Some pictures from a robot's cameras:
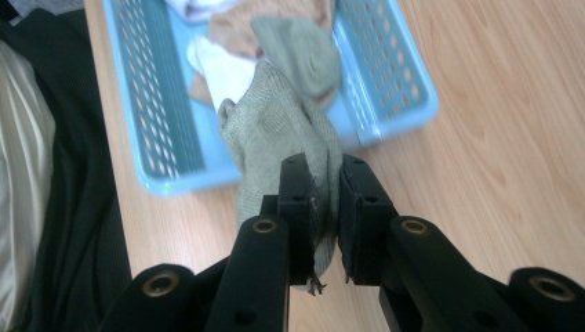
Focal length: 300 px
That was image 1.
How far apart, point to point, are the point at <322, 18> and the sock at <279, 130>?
23.0 centimetres
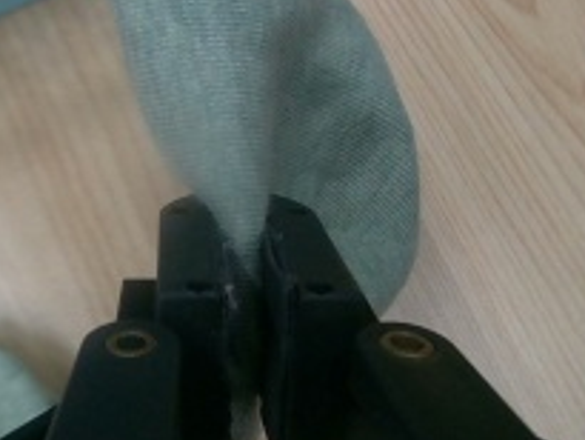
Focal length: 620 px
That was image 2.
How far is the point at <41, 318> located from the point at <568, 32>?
20.1 centimetres
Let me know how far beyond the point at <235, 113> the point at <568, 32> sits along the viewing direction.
14.4 centimetres
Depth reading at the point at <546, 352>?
21.4 centimetres
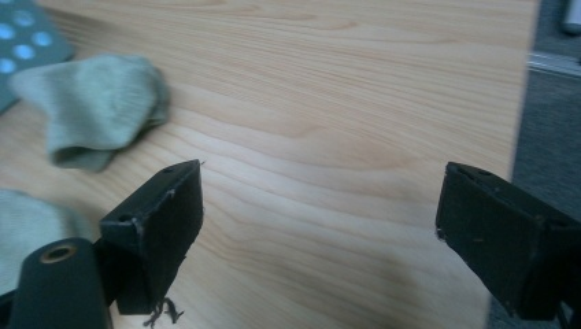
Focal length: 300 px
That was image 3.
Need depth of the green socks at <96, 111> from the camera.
17.0 centimetres
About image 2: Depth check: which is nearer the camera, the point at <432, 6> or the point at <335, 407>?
the point at <335, 407>
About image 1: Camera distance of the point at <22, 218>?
25.7 centimetres
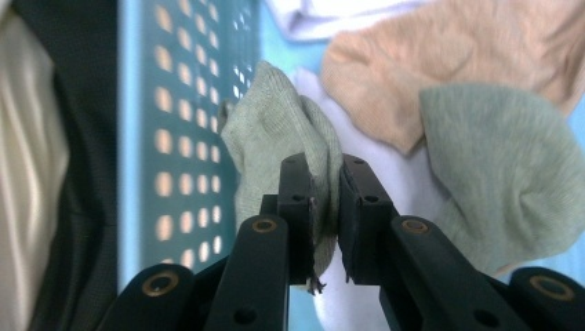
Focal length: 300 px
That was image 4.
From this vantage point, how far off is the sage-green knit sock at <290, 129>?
11.4 centimetres
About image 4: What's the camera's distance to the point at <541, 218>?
12.4 centimetres
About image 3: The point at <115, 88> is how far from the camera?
17.2 centimetres
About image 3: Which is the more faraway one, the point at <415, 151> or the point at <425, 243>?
the point at <415, 151>
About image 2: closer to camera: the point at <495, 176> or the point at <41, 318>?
the point at <41, 318>
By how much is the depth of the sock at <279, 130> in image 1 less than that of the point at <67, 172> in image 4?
8.1 centimetres
